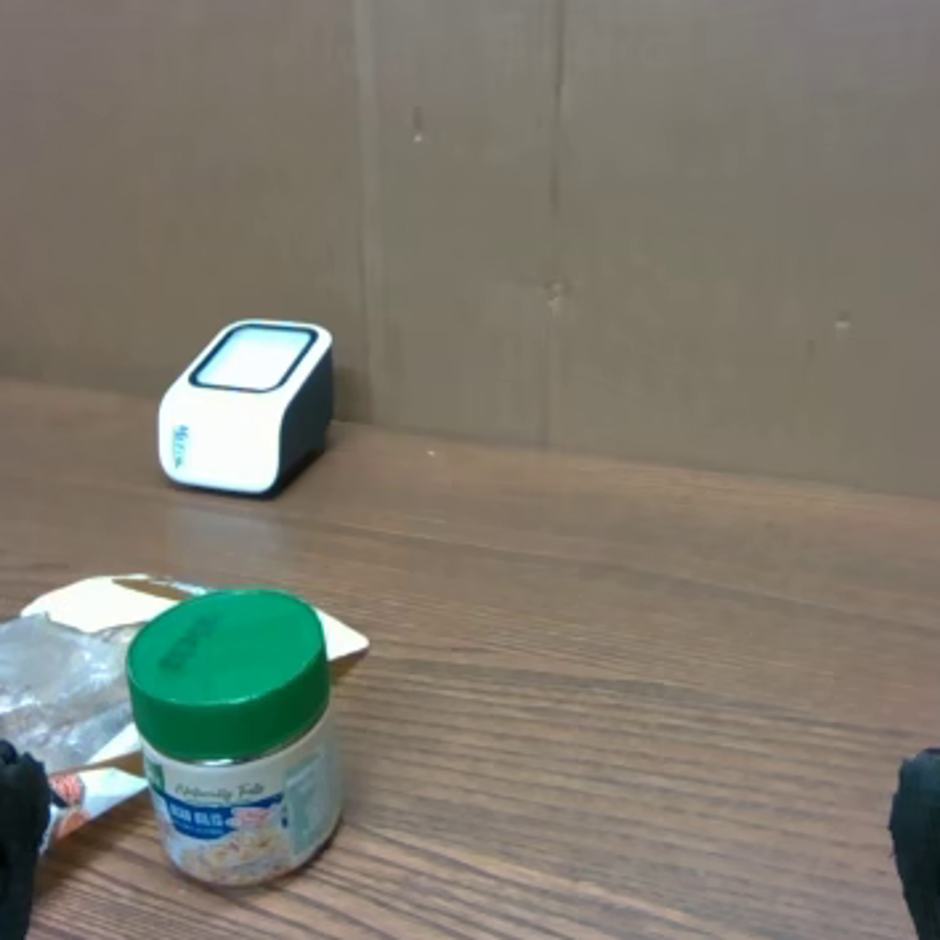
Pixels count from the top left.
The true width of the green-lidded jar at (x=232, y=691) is 6.0 cm.
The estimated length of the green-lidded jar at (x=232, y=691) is 10.2 cm.
